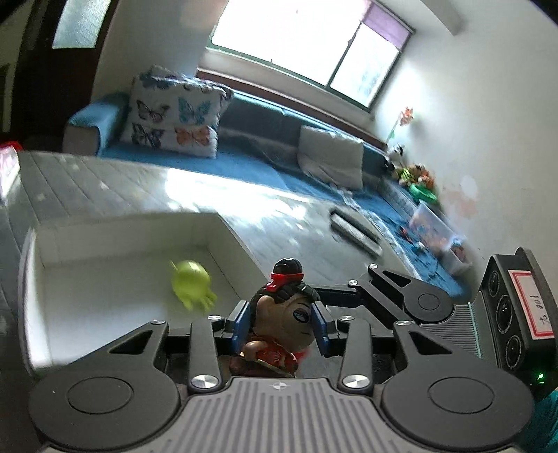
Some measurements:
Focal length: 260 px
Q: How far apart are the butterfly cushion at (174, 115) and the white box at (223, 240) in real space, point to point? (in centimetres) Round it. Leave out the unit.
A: 132
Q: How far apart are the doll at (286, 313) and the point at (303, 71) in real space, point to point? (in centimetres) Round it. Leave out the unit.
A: 286
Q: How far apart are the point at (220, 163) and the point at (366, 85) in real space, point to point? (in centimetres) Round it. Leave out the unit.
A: 226
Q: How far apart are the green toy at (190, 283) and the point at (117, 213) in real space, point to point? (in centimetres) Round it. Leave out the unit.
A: 22
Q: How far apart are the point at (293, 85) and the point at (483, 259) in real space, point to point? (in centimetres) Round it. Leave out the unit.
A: 233
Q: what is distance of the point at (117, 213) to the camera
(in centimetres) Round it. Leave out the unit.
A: 38
